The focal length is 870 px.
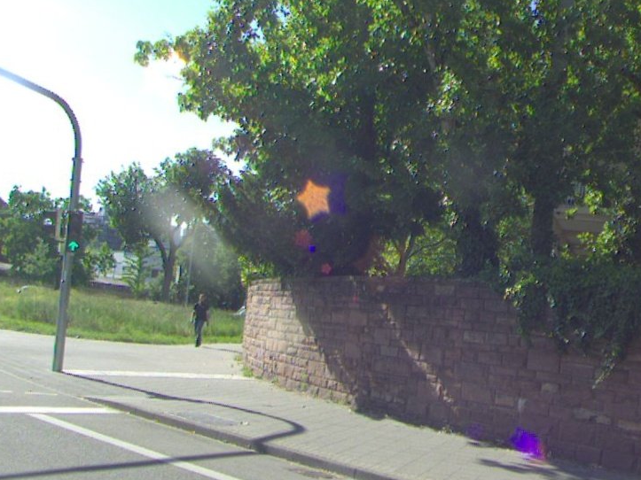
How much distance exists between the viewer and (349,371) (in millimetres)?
16381

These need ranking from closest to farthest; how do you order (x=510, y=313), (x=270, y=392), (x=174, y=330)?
(x=510, y=313) < (x=270, y=392) < (x=174, y=330)

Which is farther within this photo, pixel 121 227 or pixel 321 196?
pixel 121 227

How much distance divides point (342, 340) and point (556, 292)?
559 centimetres

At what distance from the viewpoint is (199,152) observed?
5821 cm

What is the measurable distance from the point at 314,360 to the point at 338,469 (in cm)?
788

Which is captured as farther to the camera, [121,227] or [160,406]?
[121,227]

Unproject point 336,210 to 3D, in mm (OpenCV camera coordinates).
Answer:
(327, -535, 17037)

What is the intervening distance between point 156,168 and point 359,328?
4452cm

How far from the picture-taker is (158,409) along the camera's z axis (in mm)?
13184

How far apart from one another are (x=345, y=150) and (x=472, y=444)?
26.0 feet

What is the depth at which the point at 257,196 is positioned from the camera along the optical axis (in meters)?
17.5

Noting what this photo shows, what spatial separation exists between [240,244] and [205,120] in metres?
5.50

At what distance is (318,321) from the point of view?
58.3 ft

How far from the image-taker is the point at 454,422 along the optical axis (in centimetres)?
1345

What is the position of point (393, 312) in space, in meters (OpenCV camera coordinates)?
(1.28, 1.21, 15.20)

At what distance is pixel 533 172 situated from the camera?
498 inches

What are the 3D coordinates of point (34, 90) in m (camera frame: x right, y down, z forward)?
(-5.36, -2.66, 17.35)

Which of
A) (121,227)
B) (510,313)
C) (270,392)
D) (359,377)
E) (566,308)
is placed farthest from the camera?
(121,227)

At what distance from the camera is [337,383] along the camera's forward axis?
1665 centimetres

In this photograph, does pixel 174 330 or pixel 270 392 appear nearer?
pixel 270 392

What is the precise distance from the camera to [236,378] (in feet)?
65.9

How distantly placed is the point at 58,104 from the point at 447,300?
8.80 metres
